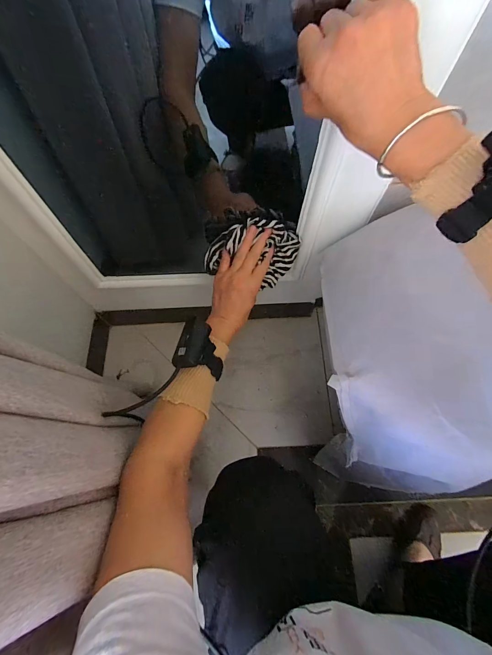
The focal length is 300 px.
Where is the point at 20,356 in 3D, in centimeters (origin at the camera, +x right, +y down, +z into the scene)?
(-21.2, 2.7, 28.3)

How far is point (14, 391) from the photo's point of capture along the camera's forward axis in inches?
8.37

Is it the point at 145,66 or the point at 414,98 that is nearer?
the point at 414,98

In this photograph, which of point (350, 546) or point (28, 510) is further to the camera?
point (350, 546)

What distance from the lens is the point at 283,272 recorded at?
0.507 meters

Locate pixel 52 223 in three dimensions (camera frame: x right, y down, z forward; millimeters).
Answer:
(-284, -153, 443)

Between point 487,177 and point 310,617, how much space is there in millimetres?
375

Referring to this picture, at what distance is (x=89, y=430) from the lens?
1.001 feet

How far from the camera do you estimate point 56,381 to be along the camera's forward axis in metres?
0.290

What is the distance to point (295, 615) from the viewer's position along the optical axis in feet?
0.892

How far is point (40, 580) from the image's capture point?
189 millimetres

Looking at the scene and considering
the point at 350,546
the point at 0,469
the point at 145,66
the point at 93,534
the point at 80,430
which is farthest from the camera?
the point at 350,546

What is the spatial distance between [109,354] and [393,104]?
748 millimetres

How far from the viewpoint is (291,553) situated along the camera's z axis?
0.625 metres

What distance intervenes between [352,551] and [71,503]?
60.3 centimetres

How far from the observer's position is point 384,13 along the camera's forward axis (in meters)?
0.203

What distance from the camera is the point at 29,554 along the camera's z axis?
18.7cm

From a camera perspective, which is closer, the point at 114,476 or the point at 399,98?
the point at 399,98

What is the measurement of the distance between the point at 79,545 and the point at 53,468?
0.223 feet

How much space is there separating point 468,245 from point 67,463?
1.157ft

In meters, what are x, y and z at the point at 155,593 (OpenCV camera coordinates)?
(-0.065, 0.192, 0.217)

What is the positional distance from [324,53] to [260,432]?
66.9cm

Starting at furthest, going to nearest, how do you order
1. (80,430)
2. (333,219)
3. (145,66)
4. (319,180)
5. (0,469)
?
(145,66)
(333,219)
(319,180)
(80,430)
(0,469)
